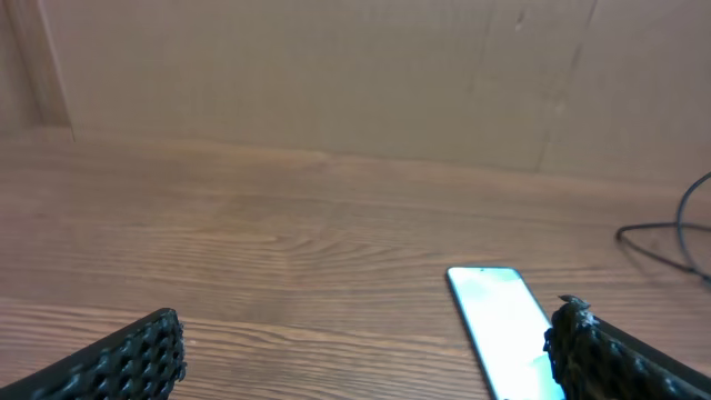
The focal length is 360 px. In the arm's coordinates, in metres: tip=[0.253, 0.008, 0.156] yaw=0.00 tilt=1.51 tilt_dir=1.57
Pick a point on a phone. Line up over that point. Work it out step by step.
Phone: pixel (507, 322)
Where the gripper would land: below the image
Offset right in the image ≈ 0.148 m
Offset up in the image ≈ 0.153 m
Image right, in the arm's axes = (cos(yaw), sin(yaw)) = (cos(0.00), sin(0.00)) = (1.000, 0.000)
Image up, in the arm's axes = (-sin(yaw), cos(yaw)) = (0.000, 1.000)
Move = offset right · image right + offset up · image up = 0.148 · (1.000, 0.000) + 0.153 · (0.000, 1.000) = (0.148, 0.153) m
Target = tip + move = (0.253, 0.008) + (0.148, 0.153) = (0.401, 0.161) m
Length of the move = √(0.148² + 0.153²) = 0.213 m
Already lined up (within 0.02 m)? 0.213 ≥ 0.02, so no
